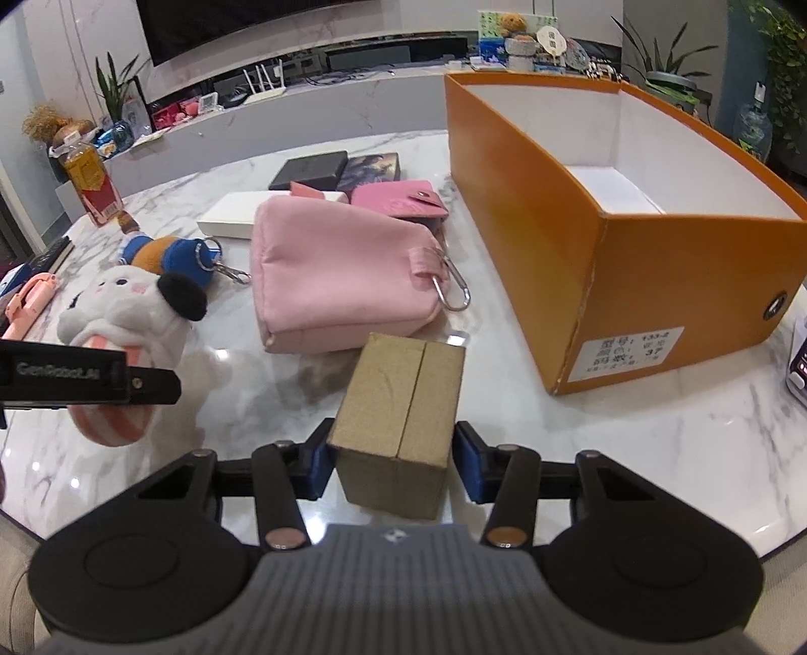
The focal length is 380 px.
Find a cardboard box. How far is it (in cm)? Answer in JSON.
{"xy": [393, 428], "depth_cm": 11.4}
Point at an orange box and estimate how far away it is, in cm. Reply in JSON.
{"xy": [645, 249], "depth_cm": 11.9}
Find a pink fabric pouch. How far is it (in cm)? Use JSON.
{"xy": [337, 273], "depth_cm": 20.0}
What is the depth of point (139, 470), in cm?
19.6
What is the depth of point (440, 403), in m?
0.120
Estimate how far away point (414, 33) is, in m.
1.386
